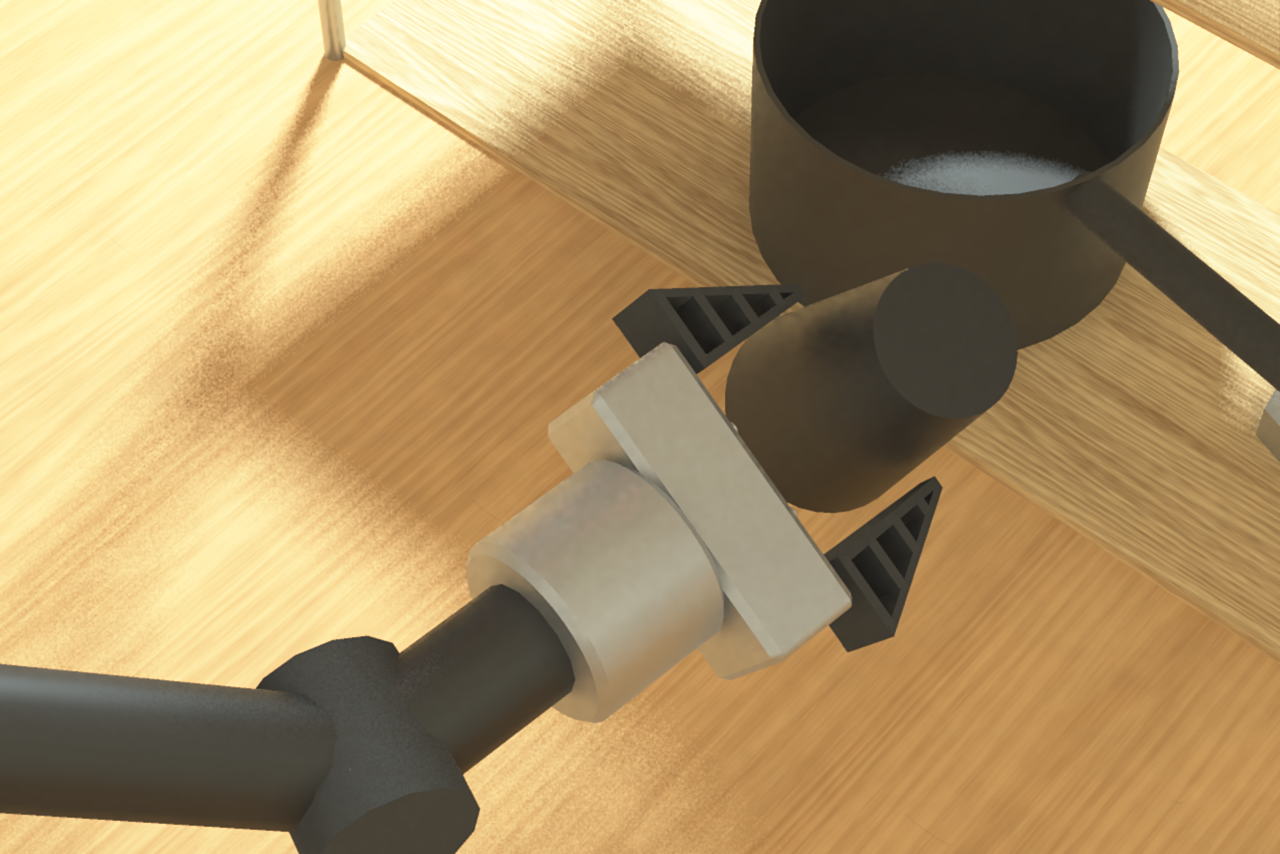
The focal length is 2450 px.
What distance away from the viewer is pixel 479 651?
2.470 feet

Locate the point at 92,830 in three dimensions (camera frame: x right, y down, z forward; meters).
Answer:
(-0.231, 0.170, 1.032)

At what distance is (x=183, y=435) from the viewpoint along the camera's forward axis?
1.160 m

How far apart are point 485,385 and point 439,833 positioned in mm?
460

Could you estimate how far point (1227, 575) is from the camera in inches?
43.60

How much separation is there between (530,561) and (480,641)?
29 millimetres

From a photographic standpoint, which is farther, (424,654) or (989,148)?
(989,148)

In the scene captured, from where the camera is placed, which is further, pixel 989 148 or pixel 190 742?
pixel 989 148

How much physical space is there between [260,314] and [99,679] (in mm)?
523

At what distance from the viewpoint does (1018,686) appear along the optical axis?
1.078 meters

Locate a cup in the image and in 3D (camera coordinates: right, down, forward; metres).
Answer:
[870,383], at (0.075, -0.014, 0.801)

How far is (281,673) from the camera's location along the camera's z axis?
74.3cm

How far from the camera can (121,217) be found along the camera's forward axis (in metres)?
1.244

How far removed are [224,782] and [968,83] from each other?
0.714 meters

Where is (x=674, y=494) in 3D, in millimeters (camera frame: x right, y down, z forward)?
(11, 22, 782)

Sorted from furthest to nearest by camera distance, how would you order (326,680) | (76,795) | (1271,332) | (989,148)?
1. (989,148)
2. (1271,332)
3. (326,680)
4. (76,795)

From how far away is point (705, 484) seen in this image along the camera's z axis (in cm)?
78.7

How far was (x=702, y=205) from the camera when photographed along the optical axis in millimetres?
1243
